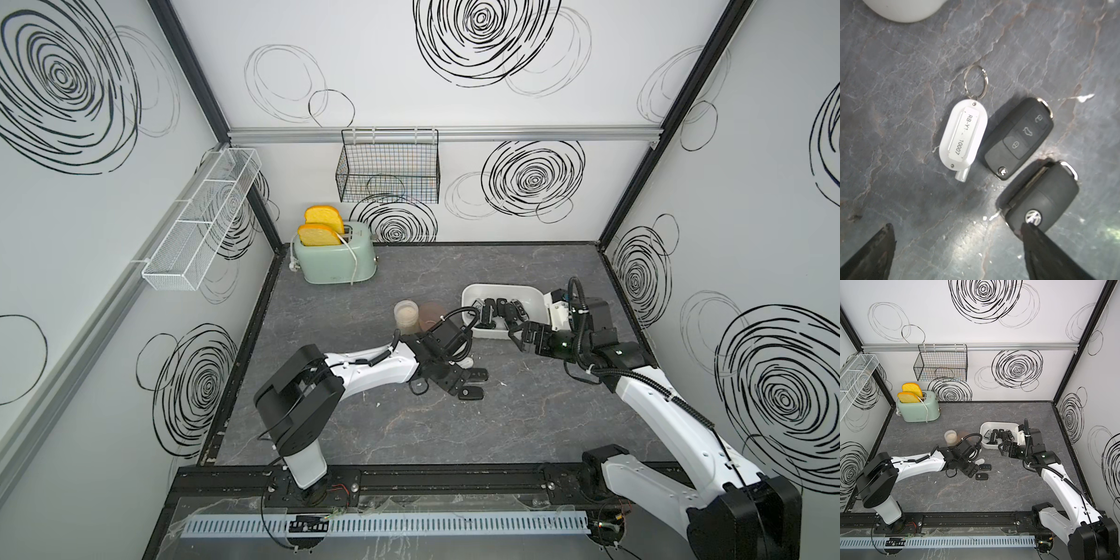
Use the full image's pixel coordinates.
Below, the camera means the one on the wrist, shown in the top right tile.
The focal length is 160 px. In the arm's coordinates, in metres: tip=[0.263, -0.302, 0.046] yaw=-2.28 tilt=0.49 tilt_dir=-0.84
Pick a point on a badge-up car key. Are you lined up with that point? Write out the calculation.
Badge-up car key: at (1044, 198)
Going straight down, the gripper lands at: (955, 205)
Offset right in the image: about 0.069 m
Offset up in the image: about 0.009 m
Image right, in the arm's axes = (cos(yaw), sin(yaw)) = (cos(-2.28), sin(-2.28)) = (-0.651, -0.759)
Image up, in the arm's axes = (-sin(yaw), cos(yaw)) = (0.759, -0.651)
Move = offset right * image right + offset up * image up = 0.069 * (-0.651, -0.759) + 0.009 * (0.759, -0.651) = (-0.038, -0.058) m
Goal = tip + move = (0.263, -0.302) + (-0.038, -0.058) = (0.225, -0.360) m
Length of the move = sqrt((-0.038)^2 + (-0.058)^2) = 0.069 m
Lined up (within 0.02 m)? 0.069 >= 0.02, so no
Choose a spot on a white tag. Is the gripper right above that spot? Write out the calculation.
White tag: at (962, 135)
Going straight down, the gripper lands at: (955, 205)
Offset right in the image: about 0.006 m
Offset up in the image: about 0.055 m
Image right, in the arm's axes = (cos(yaw), sin(yaw)) = (cos(-2.28), sin(-2.28)) = (-0.651, -0.759)
Image up, in the arm's axes = (-sin(yaw), cos(yaw)) = (0.759, -0.651)
Move = offset right * image right + offset up * image up = 0.006 * (-0.651, -0.759) + 0.055 * (0.759, -0.651) = (0.038, -0.040) m
Goal = tip + move = (0.263, -0.302) + (0.038, -0.040) = (0.301, -0.342) m
Length of the move = sqrt(0.038^2 + (-0.040)^2) = 0.055 m
Lined up (within 0.02 m)? 0.055 >= 0.02, so no
